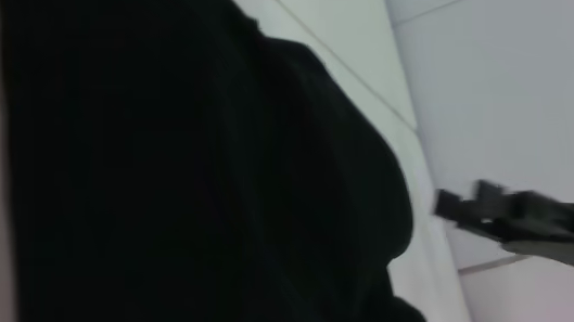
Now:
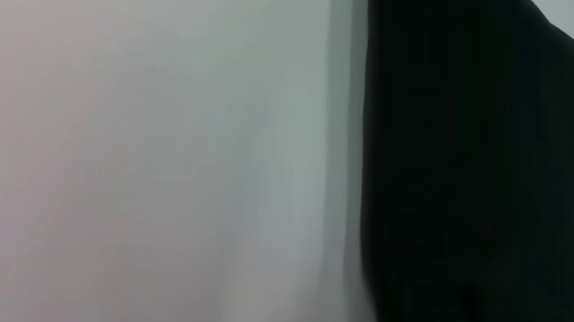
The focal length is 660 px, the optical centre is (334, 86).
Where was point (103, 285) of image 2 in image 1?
out of view
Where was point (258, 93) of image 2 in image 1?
out of view
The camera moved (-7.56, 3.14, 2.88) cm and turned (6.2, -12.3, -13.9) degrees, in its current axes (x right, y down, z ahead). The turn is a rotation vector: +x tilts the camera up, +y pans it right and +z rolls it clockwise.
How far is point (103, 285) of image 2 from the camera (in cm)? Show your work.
Same point in image 1: out of view, so can't triangulate
Depth by eye ≈ 11.5 cm
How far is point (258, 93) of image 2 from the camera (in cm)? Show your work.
Same point in image 1: out of view, so can't triangulate
Depth by eye ≈ 16.7 cm
